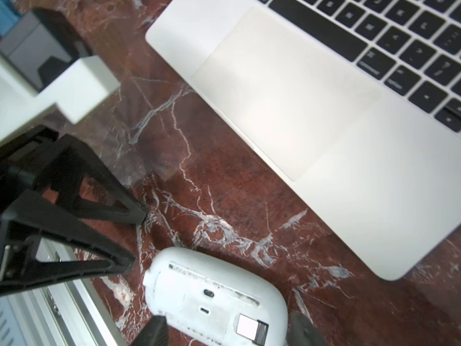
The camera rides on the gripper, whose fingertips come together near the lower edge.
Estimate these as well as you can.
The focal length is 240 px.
Determine whether the laptop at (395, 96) or the white mouse is closer to the gripper's fingertip. Return JSON.
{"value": "white mouse"}
